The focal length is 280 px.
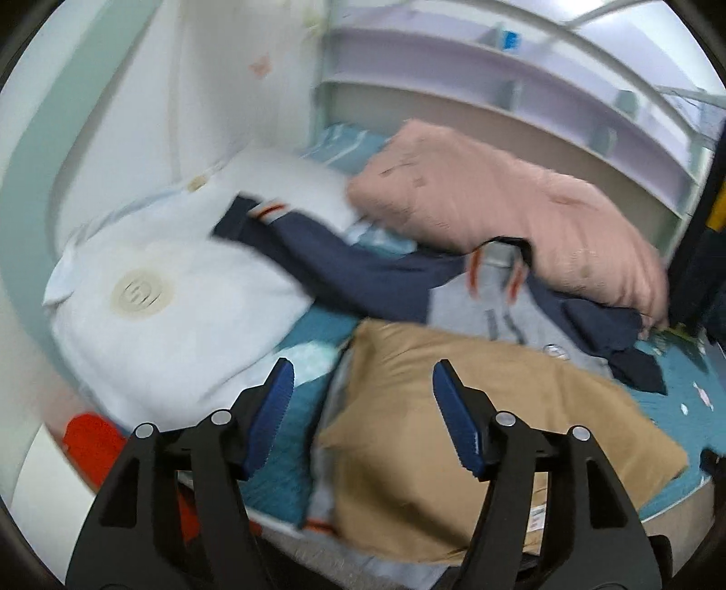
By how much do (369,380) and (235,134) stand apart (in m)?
0.689

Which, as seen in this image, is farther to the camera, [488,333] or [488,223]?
[488,223]

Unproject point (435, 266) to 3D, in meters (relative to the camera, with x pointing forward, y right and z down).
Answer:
(0.530, 0.139, -0.050)

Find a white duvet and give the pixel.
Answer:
(172, 309)

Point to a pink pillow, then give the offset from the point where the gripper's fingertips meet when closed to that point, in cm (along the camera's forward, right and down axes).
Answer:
[499,209], offset (39.1, 28.6, -20.9)

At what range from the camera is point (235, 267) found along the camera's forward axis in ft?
1.181

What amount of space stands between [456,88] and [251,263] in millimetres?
1008

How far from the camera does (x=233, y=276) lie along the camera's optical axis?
1.144 feet

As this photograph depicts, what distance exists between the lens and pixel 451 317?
448 millimetres

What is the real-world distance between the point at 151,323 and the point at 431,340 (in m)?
0.336

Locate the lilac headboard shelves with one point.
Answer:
(521, 91)

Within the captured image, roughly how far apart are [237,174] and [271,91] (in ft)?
1.158

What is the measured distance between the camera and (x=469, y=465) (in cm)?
6.6

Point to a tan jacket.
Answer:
(408, 431)

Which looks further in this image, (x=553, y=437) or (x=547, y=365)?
(x=547, y=365)

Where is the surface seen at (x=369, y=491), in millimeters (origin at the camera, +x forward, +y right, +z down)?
(184, 4, 161)

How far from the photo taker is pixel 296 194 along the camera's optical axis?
0.526 meters

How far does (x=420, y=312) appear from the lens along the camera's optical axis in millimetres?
438

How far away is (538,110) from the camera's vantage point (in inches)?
30.07

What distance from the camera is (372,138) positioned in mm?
988
